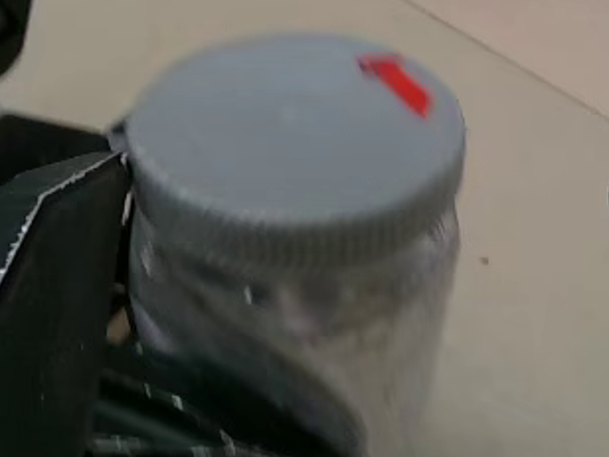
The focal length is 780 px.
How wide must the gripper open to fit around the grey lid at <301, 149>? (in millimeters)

47 millimeters

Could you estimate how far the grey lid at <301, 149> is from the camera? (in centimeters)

10.5 centimeters

